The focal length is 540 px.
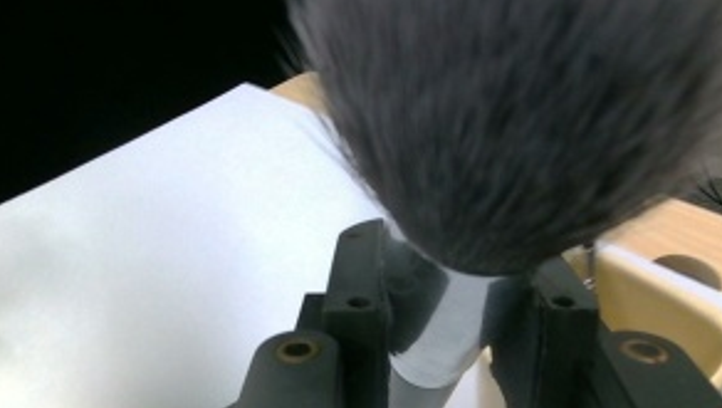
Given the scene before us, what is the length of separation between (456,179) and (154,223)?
0.477 m

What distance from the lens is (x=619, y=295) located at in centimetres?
23.6

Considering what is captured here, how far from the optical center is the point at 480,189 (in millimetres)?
60

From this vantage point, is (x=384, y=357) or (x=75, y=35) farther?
(x=75, y=35)

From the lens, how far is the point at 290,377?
0.217 ft

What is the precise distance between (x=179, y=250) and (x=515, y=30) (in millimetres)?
445

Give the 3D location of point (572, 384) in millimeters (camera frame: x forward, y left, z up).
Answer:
(74, -30, -26)

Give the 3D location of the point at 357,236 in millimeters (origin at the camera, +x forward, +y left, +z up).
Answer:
(112, 1, -7)

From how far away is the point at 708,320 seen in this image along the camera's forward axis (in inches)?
8.03

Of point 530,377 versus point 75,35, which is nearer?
point 530,377

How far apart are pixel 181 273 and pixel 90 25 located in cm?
75.1

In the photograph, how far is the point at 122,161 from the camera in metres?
0.592

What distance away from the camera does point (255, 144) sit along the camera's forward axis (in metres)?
0.576

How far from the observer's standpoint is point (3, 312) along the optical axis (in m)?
0.434

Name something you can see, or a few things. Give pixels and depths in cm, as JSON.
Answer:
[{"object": "brush", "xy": [532, 95], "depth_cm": 5.3}, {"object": "cup", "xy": [658, 307], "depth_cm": 22.2}]

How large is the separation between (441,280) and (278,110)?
0.578 metres

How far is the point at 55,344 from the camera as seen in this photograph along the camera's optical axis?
0.396 meters

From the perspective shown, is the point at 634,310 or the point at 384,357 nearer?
the point at 384,357
